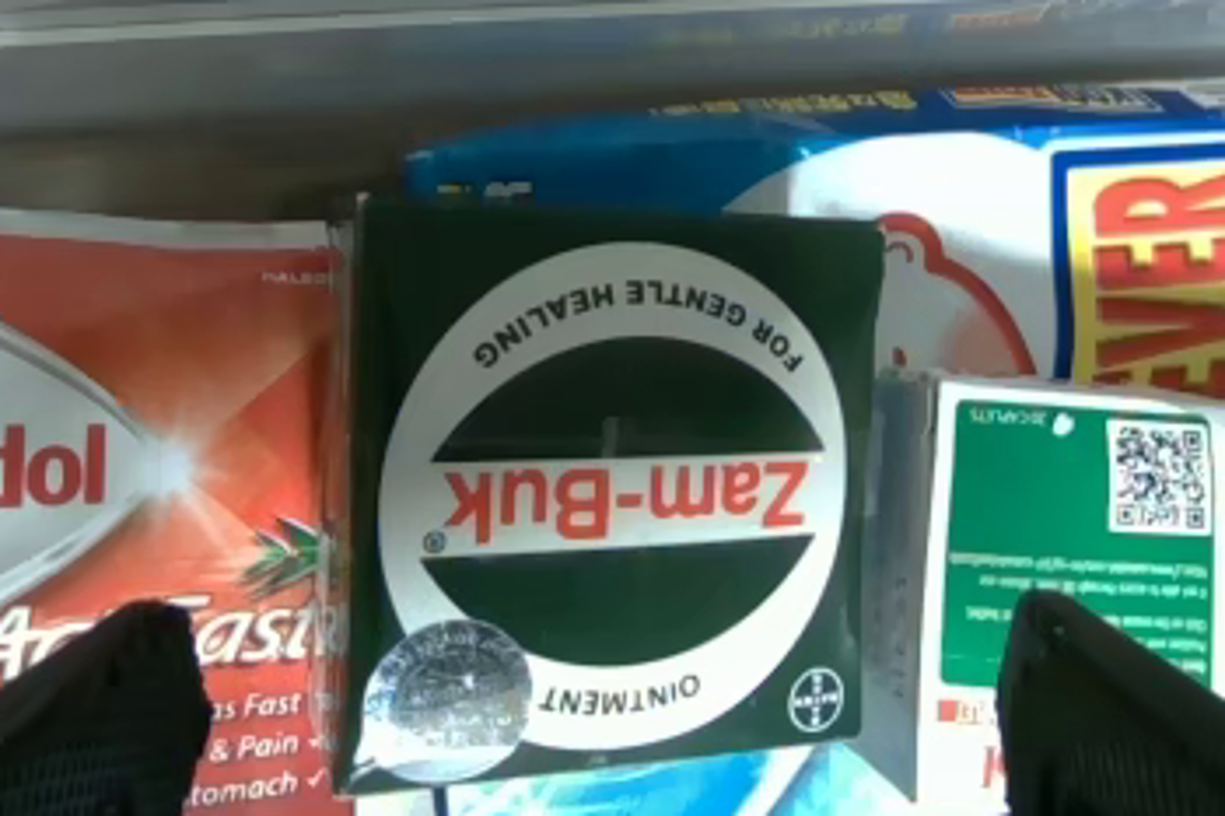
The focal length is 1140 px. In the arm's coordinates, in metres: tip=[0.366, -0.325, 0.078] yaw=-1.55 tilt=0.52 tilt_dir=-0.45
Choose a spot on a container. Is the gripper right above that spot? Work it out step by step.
Container: at (148, 29)
Going straight down, the gripper lands at: (506, 578)
Error right in the picture ≈ -0.042 m
Error up in the picture ≈ 0.066 m
Picture right, in the arm's axes = (cos(yaw), sin(yaw)) = (cos(-1.55), sin(-1.55)) = (0.021, -1.000)
Picture up, in the arm's axes = (-sin(yaw), cos(yaw)) = (1.000, 0.021)
Move = error right × picture right + error up × picture up = -0.042 × (0.021, -1.000) + 0.066 × (1.000, 0.021) = (0.065, 0.043) m
Target = tip + move = (0.366, -0.325) + (0.065, 0.043) = (0.431, -0.282) m
Distance to move = √(0.065² + 0.043²) = 0.078 m
Lined up (within 0.02 m)? 0.078 ≥ 0.02, so no
